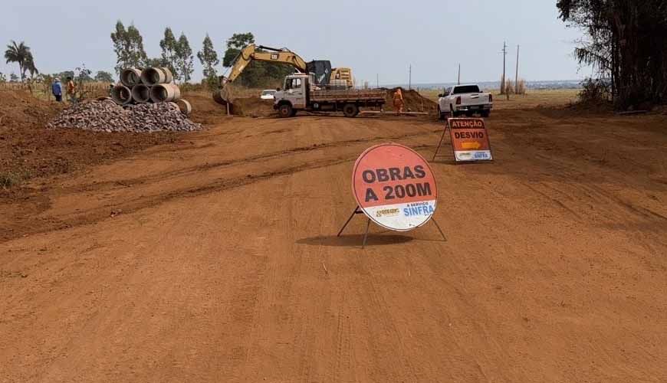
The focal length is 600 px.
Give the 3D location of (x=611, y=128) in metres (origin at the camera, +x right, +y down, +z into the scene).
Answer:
(10.39, -2.37, 22.55)

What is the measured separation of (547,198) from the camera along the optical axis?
34.3 feet

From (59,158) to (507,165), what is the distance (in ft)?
40.9

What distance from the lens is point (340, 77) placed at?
42.9 meters

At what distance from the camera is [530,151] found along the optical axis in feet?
55.3

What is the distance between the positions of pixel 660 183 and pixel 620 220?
3.45m

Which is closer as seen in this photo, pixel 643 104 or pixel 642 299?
pixel 642 299

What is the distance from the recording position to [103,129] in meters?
25.3

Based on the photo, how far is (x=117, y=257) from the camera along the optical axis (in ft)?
25.0

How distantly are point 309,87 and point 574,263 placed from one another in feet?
99.6

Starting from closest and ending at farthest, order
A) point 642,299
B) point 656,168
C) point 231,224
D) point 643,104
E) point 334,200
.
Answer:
point 642,299
point 231,224
point 334,200
point 656,168
point 643,104

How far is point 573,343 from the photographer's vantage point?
4941 mm

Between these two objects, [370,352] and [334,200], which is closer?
[370,352]

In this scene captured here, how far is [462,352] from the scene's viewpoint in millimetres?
4797

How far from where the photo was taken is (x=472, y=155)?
14.6 metres

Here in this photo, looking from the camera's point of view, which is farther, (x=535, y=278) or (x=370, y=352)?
(x=535, y=278)

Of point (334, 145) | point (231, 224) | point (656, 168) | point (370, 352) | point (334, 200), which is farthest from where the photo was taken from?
point (334, 145)

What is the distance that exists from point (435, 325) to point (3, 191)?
10.8 m

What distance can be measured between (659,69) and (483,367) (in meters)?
31.6

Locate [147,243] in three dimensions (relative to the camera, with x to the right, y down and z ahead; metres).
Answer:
(-2.53, 0.72, 8.21)

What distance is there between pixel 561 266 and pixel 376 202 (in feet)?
7.66

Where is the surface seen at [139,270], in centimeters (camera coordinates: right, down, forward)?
(-227, 92, 703)

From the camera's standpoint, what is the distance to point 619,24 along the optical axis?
31188 millimetres
